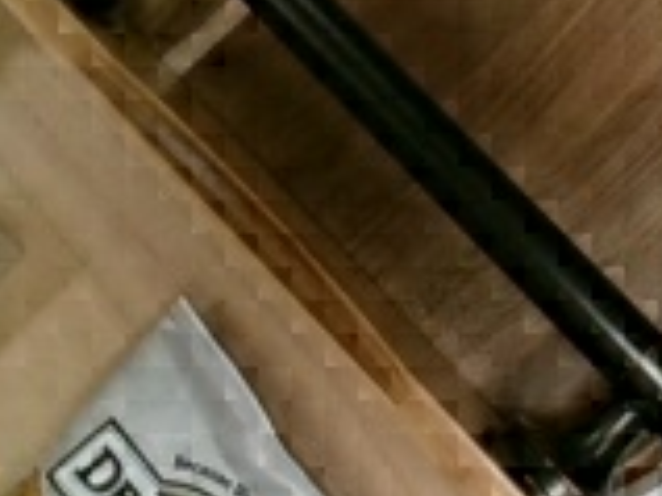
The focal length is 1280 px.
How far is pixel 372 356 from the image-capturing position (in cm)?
35.6

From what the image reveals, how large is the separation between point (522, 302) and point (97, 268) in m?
0.146

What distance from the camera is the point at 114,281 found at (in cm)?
45.5

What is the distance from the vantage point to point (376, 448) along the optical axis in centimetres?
43.6

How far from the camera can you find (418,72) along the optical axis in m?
0.451

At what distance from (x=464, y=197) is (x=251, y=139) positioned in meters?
0.110

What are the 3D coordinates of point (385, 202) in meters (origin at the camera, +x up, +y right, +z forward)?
(0.016, 0.019, 0.451)

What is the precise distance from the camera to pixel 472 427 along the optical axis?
1.215 ft

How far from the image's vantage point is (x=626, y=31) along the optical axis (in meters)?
0.436

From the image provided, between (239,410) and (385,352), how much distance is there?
0.085 meters

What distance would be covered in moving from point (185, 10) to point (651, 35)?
0.540 feet

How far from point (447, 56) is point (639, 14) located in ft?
0.226

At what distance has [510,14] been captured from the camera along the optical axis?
0.446 metres

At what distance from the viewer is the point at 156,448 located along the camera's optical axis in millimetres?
423

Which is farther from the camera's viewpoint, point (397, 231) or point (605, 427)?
point (397, 231)

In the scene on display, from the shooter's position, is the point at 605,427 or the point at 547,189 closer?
the point at 605,427

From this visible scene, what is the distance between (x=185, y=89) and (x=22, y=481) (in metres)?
0.138

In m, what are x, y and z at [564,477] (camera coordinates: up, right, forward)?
(-0.063, 0.064, 0.350)

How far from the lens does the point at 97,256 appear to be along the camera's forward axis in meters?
0.456

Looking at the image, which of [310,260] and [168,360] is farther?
[168,360]

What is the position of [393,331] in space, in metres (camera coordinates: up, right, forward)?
(-0.025, 0.019, 0.389)
